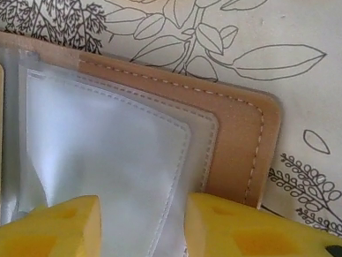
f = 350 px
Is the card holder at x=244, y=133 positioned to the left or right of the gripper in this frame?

right

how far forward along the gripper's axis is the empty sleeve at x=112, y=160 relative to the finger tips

16 mm

